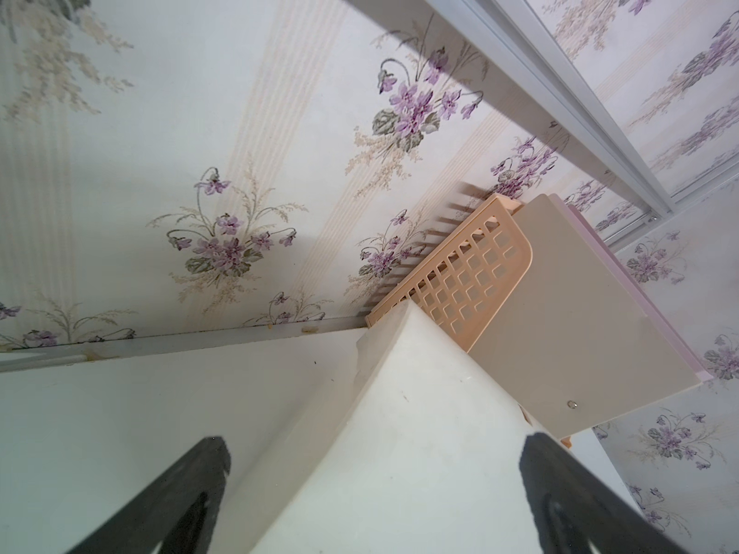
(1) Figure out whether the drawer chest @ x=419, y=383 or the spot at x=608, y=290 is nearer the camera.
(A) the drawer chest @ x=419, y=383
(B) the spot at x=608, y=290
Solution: A
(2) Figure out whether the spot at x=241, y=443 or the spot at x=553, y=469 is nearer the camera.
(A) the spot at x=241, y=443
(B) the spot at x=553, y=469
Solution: B
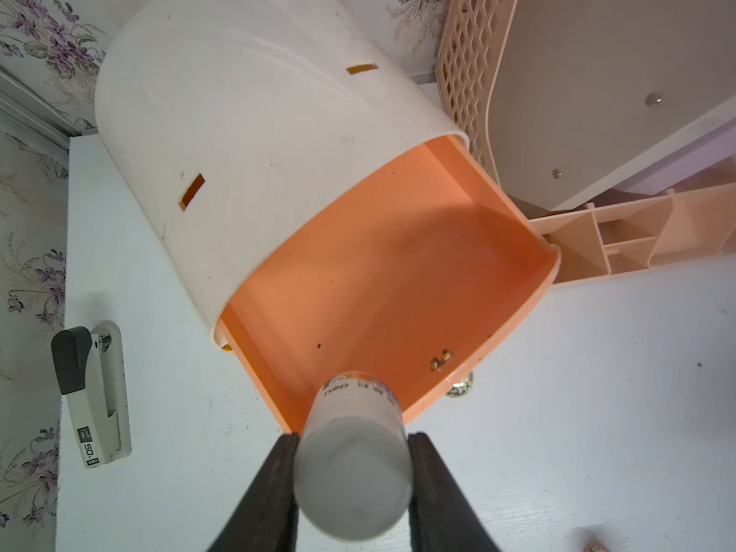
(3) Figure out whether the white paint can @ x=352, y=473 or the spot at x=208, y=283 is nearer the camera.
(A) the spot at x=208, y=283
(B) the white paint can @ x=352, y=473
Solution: B
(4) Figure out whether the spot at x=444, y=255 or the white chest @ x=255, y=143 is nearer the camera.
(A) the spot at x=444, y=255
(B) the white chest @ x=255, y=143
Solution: B
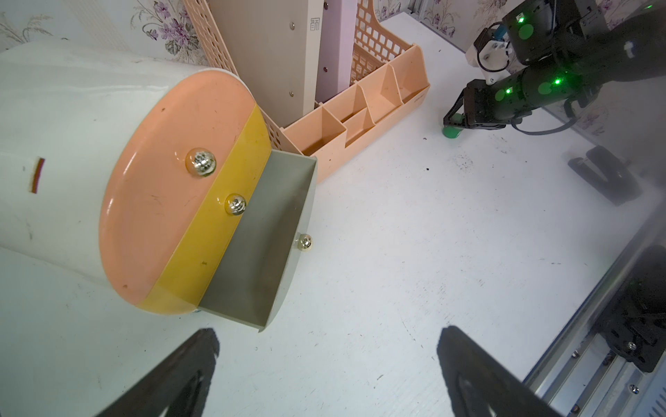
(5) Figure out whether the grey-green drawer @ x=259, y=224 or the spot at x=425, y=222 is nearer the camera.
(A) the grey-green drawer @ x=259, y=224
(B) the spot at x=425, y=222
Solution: A
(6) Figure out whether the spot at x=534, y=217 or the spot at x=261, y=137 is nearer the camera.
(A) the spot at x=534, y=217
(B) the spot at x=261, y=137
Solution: B
